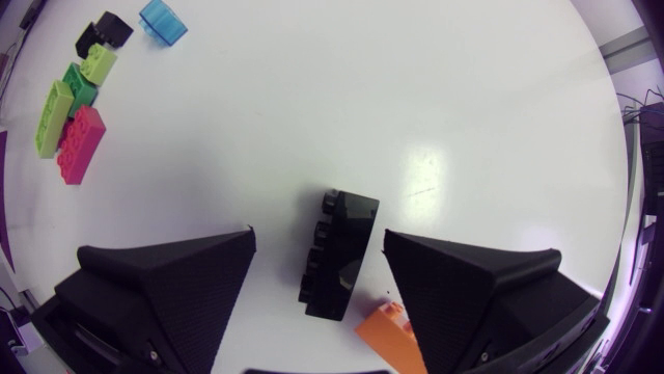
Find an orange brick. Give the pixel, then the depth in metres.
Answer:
[389,332], 0.110 metres

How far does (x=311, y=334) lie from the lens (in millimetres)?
130

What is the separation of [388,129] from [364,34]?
68 mm

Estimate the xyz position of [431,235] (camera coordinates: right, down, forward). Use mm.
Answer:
(68, 38, 135)

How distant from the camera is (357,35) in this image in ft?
0.451

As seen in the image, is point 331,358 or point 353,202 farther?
point 331,358

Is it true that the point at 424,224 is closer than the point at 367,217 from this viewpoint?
No

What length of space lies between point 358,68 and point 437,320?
0.457 feet

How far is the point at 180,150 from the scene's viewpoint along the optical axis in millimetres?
131

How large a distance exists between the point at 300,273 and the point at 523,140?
197 mm

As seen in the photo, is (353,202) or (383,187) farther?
(383,187)

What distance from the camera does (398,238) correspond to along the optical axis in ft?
0.323

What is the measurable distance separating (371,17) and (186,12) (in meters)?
0.147

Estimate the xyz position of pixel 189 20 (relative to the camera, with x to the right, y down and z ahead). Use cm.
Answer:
(-10.5, -12.1, 13.4)

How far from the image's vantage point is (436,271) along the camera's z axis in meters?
0.069

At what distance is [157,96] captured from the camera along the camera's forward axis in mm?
131

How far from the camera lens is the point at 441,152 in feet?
0.448

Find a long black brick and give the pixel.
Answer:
[337, 255]

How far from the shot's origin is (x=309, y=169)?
0.437 feet
